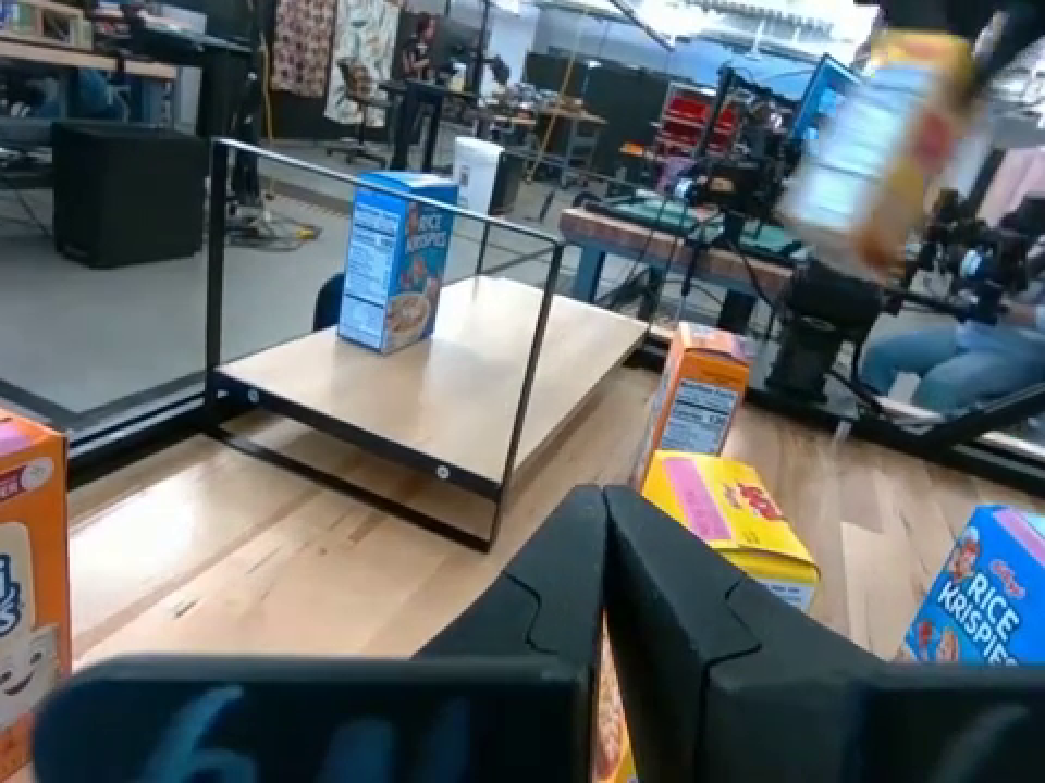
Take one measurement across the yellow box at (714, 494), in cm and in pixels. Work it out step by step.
Actual size ≈ 7.1 cm
Endpoints: (659, 453), (817, 571)
Size in pixels = sqrt((817 - 659)^2 + (571 - 453)^2) = 197 px
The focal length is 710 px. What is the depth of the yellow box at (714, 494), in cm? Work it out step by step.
Distance = focal length * actual size / size in pixels = 710 * 7.1 / 197 = 25.6 cm
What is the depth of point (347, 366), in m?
0.47
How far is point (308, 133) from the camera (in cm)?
398.4
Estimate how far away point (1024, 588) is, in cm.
26.3
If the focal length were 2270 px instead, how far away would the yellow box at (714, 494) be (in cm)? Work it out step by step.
Distance = focal length * actual size / size in pixels = 2270 * 7.1 / 197 = 81.8 cm
